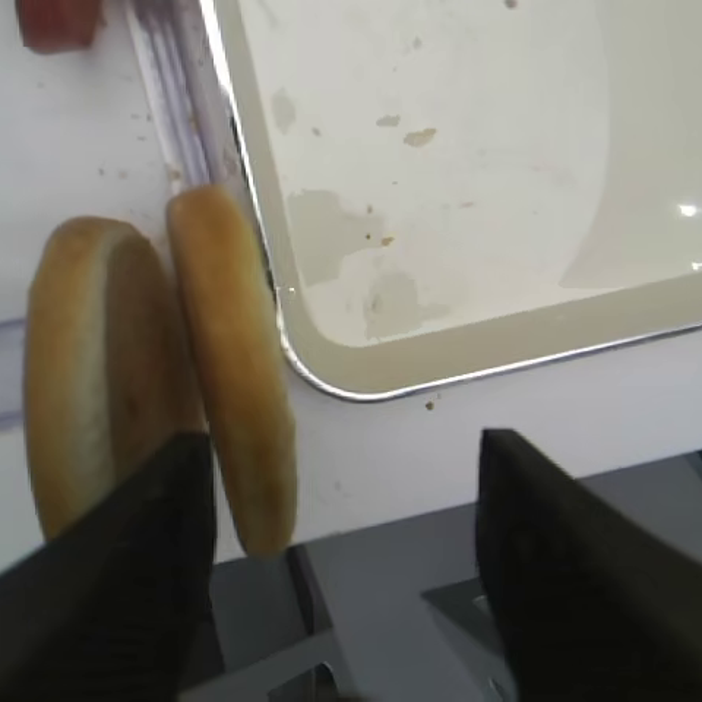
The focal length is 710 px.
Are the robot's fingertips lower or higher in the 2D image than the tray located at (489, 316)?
In the 2D image, the robot's fingertips appear lower than the tray located at (489, 316).
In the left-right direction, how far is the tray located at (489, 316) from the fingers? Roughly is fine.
Roughly 2 in to the right for the tray located at (489, 316).
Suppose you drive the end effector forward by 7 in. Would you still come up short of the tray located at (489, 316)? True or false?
False.
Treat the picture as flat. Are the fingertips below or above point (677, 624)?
The fingertips appear above point (677, 624) in the picture.
